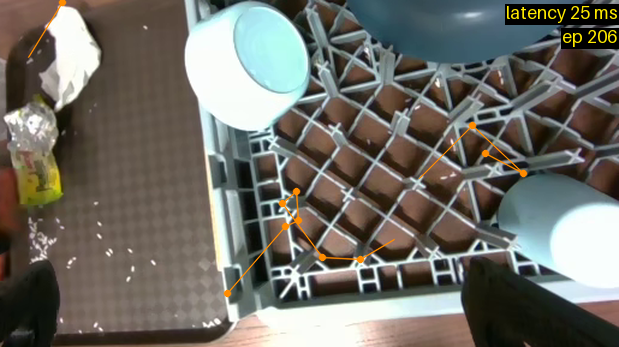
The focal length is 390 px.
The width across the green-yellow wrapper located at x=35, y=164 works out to 5.5 cm.
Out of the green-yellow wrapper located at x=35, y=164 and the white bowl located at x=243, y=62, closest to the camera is the white bowl.
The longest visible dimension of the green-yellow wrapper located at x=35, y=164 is 12.7 cm.
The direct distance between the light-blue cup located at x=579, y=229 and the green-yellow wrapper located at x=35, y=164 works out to 54.9 cm.
